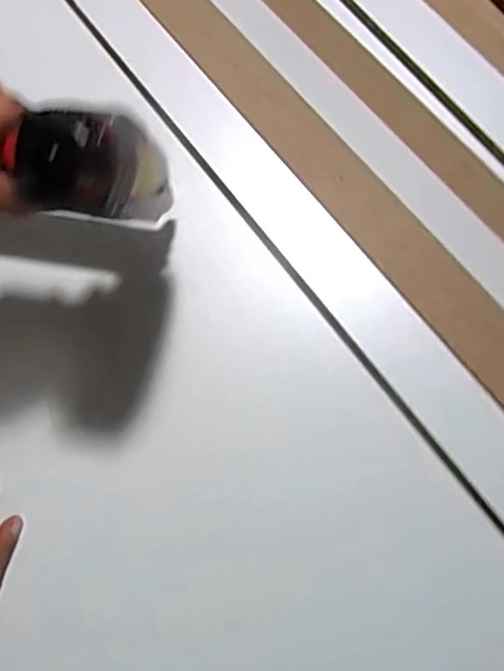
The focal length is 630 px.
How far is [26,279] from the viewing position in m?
0.51

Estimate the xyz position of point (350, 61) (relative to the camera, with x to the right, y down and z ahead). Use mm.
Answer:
(89, -248, 542)

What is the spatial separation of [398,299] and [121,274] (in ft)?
0.71

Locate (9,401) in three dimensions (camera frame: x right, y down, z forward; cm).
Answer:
(-17.9, 4.6, 48.8)

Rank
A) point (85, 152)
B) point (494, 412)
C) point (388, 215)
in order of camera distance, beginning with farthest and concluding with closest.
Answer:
point (388, 215), point (494, 412), point (85, 152)

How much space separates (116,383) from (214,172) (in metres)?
0.19

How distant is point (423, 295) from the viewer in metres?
0.47

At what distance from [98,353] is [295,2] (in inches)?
14.73

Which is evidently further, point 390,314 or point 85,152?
point 390,314

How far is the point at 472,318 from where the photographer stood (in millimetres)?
456

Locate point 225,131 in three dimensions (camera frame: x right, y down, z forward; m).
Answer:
(-0.023, -0.176, 0.525)

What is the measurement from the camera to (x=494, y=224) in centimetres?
49.4

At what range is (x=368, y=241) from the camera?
1.583 ft

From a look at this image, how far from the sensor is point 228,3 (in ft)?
1.84

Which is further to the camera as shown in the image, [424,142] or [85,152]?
[424,142]

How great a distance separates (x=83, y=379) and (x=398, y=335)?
0.24 meters

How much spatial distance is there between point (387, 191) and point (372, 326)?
11.5cm

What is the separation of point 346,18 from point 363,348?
1.029 feet

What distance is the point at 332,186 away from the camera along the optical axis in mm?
496

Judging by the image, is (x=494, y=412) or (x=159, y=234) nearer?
(x=494, y=412)

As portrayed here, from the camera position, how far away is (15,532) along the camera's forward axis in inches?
17.27

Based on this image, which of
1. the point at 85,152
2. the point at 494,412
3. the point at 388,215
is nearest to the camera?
the point at 85,152

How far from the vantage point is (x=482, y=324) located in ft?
1.49
